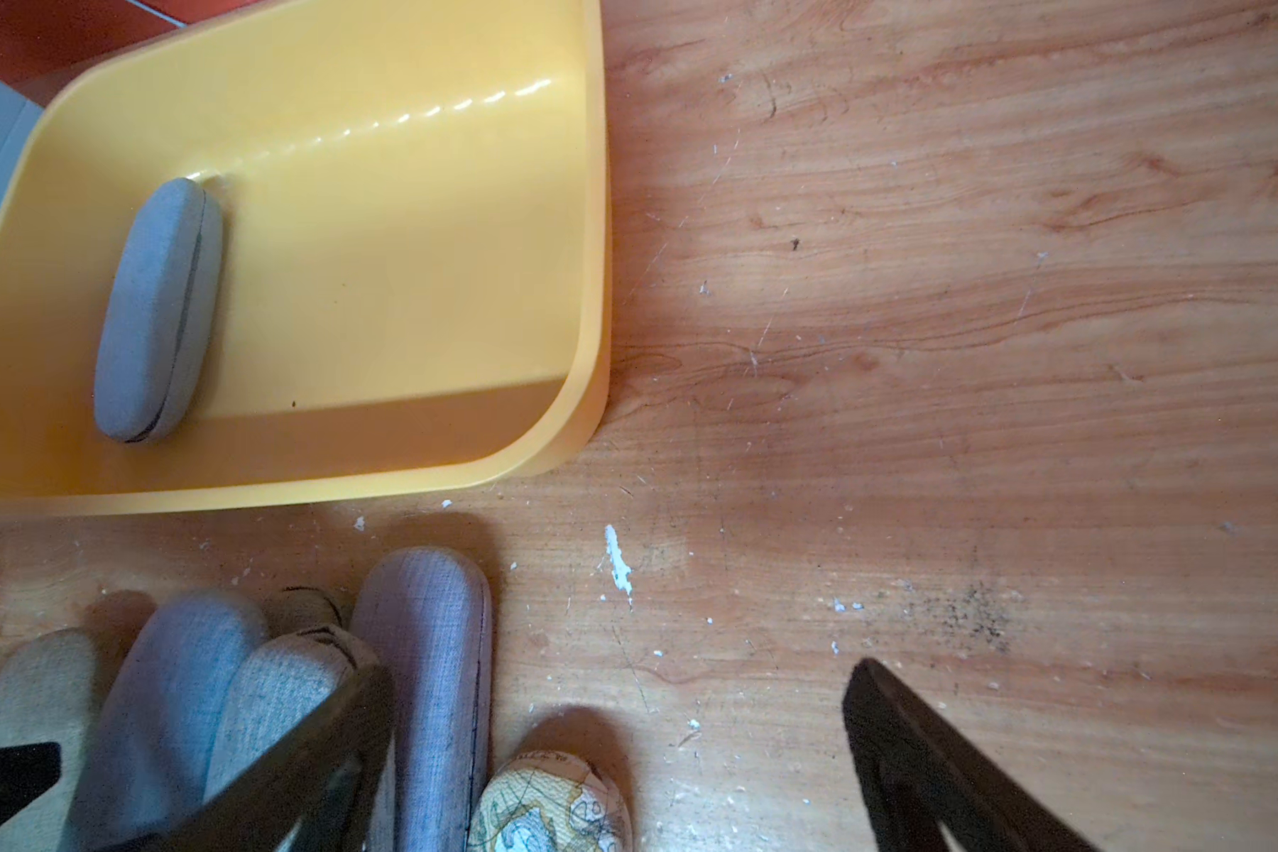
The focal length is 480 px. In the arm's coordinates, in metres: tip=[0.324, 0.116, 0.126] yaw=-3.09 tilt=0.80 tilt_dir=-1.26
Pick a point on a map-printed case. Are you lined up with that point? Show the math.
Map-printed case: pixel (553, 806)
Spot straight below the gripper: (693, 632)
Offset right in the picture ≈ -0.048 m
Offset up in the picture ≈ -0.053 m
Picture right, in the arm's axes = (cos(yaw), sin(yaw)) = (cos(-3.09), sin(-3.09)) = (-0.999, -0.052)
Picture up, in the arm's axes = (-sin(yaw), cos(yaw)) = (0.052, -0.999)
Move = offset right · picture right + offset up · picture up = -0.048 · (-0.999, -0.052) + (-0.053) · (0.052, -0.999) = (0.045, 0.055) m
Goal = tip + move = (0.324, 0.116) + (0.045, 0.055) = (0.369, 0.171) m
Distance to move = √(0.045² + 0.055²) = 0.071 m
Lined up (within 0.02 m)? 0.071 ≥ 0.02, so no
